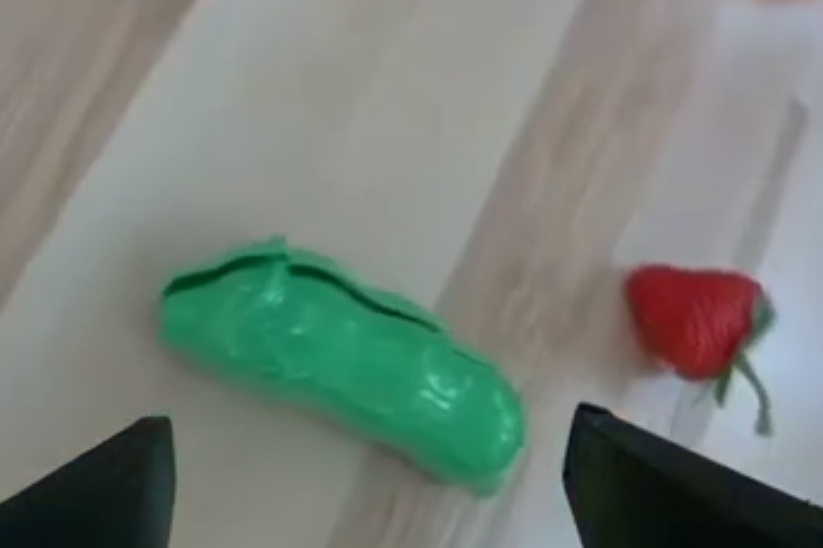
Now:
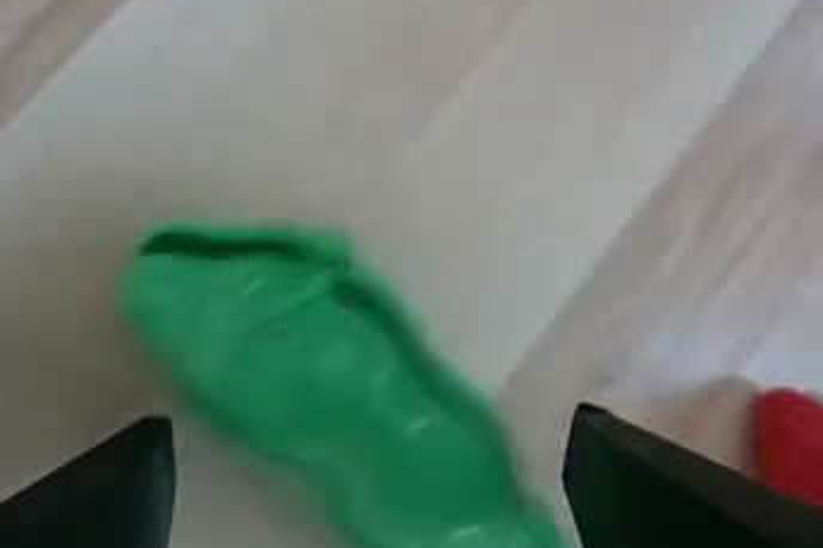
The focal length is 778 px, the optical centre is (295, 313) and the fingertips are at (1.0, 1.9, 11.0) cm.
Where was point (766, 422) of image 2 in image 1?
[639, 294]
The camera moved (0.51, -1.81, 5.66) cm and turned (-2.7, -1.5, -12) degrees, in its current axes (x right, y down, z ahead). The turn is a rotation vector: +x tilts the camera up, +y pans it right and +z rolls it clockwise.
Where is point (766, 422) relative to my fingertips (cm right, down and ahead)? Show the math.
In image 1: (639, 294)
Lens distortion: small
Without the rotation = (639, 294) rotated by (2.7, 1.5, 12) degrees = (664, 332)
Shift in x = 664 − 766 = -102 px
Pixels from centre = 664 − 295 = 369 px
Depth = (focal length × move right − pixels from centre × move ahead) ÷ shift = (778 × 0.51 − 369 × 5.66) ÷ (-102) = (396.78 − 2088.54) ÷ (-102) = -1691.76 ÷ (-102) = 16.6 cm
Right of the camera ≈ 10.2 cm
Down from the camera ≈ 2.4 cm
Offset = (right, down, depth) − fingertips = (10.2, 2.4, 16.6) − (1.0, 1.9, 11.0) = (9.2, 0.5, 5.6) cm
Between the fingers? no
